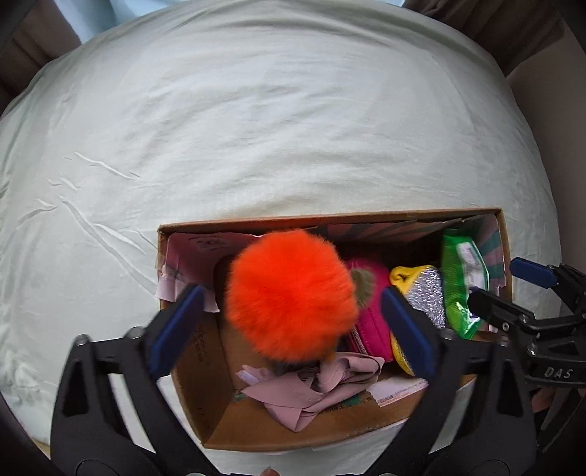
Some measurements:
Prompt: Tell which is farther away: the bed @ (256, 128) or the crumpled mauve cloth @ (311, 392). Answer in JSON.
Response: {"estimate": "bed"}

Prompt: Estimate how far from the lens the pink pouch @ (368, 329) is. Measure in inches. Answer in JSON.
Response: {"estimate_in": 6.1}

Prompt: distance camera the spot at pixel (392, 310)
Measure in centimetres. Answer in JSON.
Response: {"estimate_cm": 9.5}

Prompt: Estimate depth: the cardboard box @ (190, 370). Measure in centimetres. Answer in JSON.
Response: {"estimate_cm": 12.5}

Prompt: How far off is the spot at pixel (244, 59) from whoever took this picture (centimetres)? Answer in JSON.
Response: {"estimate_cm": 26.6}

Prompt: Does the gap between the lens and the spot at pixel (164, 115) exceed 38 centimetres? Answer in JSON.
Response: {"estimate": false}

